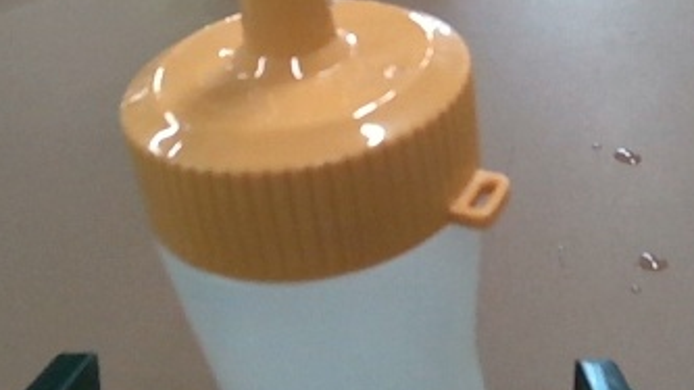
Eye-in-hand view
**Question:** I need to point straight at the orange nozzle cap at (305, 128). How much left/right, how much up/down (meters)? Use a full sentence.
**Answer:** To aim the arm at the orange nozzle cap, jog it 0.001 meters left and 0.061 meters up.

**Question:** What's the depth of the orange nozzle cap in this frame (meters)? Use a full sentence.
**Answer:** The orange nozzle cap sits 0.103 meters from the camera.

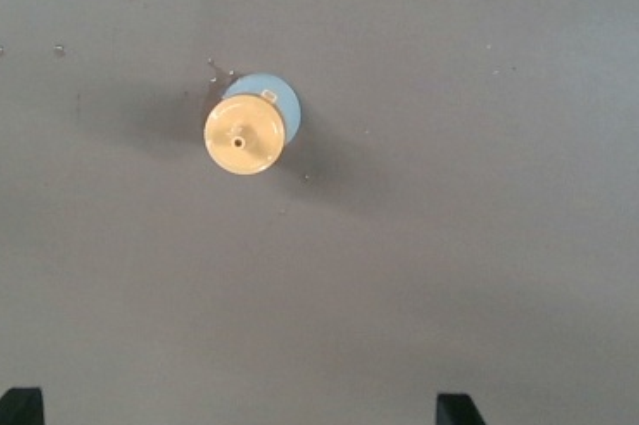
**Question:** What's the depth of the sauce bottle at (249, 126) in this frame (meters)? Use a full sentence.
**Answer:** The sauce bottle at (249, 126) sits 0.438 meters from the camera.

